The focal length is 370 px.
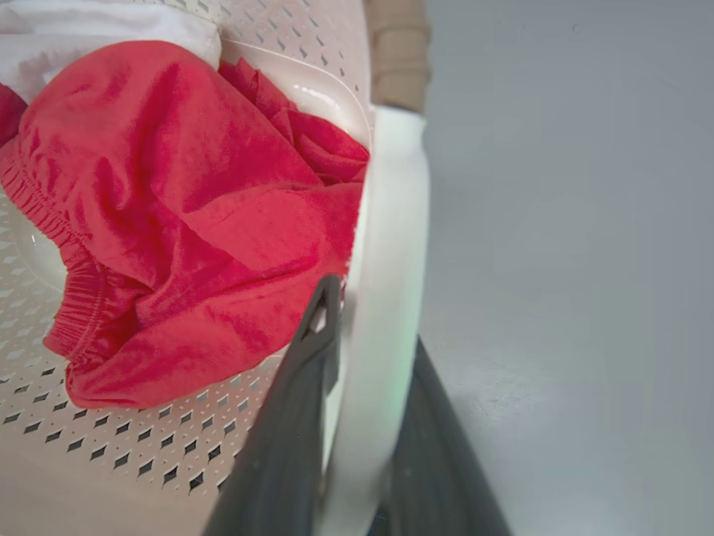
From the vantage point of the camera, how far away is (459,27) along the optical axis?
26.3 centimetres

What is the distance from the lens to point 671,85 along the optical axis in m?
0.247

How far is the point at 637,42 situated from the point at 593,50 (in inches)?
1.15

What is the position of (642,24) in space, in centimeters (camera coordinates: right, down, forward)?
(19.7, -16.8, 24.3)

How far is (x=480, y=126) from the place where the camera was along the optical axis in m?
0.272

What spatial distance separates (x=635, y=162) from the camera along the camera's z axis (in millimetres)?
259

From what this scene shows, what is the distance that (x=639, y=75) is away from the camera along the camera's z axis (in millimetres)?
249

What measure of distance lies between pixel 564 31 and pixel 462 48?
70 mm

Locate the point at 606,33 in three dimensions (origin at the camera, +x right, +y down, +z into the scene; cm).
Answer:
(17.4, -16.4, 24.8)

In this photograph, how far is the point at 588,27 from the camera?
0.817ft

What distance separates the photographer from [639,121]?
0.254 meters

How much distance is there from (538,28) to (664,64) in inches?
3.54

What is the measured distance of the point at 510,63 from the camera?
0.261 meters

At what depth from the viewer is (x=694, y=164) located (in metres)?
0.252

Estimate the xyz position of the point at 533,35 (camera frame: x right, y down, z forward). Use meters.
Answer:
(0.126, -0.166, 0.256)
